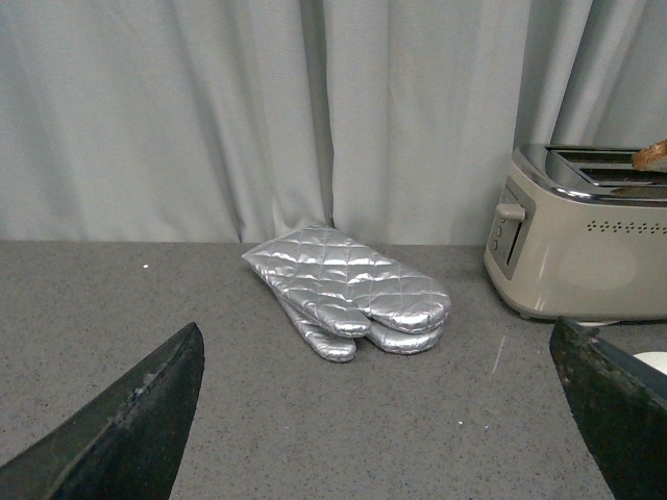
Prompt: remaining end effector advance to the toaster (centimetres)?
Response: approx. 32.1cm

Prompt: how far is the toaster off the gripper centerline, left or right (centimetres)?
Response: 26.0cm to the right

